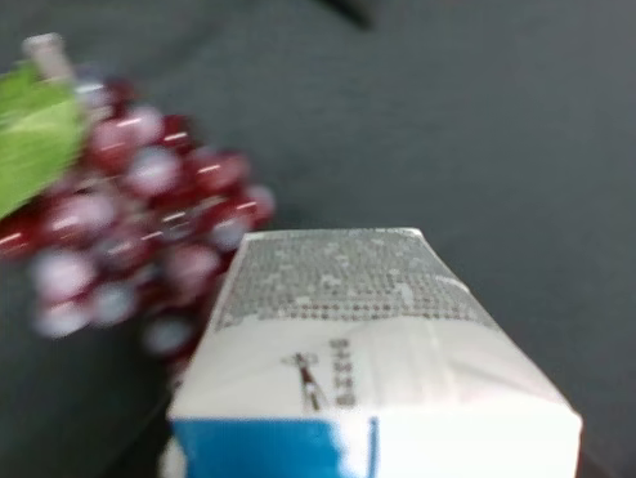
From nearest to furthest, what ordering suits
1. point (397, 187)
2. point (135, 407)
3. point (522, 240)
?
point (135, 407) < point (397, 187) < point (522, 240)

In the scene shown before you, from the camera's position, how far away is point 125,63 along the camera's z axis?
1.053 ft

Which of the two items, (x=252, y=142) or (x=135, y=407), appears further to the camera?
(x=252, y=142)

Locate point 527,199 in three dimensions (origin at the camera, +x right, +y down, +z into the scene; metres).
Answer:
(0.123, -0.024, 0.467)

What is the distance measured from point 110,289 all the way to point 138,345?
4.4 centimetres

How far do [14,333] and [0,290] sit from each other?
0.017m

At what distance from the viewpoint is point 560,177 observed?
1.593 feet

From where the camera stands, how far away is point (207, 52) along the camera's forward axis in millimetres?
345

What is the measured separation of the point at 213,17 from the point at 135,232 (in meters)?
0.118

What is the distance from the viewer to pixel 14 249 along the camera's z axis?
0.857ft

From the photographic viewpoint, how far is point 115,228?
278 millimetres

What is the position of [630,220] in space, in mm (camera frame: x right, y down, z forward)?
(208, -12, 532)

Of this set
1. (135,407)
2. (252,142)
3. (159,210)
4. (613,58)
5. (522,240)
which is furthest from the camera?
(613,58)

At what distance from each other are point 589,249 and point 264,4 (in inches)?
10.53

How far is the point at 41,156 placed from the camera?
0.240m

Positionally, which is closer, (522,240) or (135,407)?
(135,407)

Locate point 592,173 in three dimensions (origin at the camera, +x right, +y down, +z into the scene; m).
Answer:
(0.175, -0.042, 0.506)

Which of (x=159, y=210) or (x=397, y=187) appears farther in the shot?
(x=397, y=187)

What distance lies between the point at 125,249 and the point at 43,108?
62 mm

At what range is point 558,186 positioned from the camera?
0.484m

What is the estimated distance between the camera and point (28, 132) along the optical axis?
239 mm

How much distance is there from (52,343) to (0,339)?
0.019 metres

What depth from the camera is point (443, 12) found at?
43.3 cm
